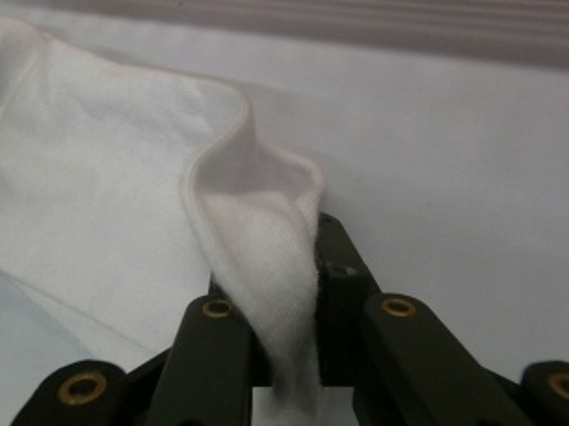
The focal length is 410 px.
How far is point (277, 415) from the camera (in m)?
0.08
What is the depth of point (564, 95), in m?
0.11
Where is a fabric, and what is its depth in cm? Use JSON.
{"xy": [95, 177], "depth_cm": 12.3}
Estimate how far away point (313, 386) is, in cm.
8.1
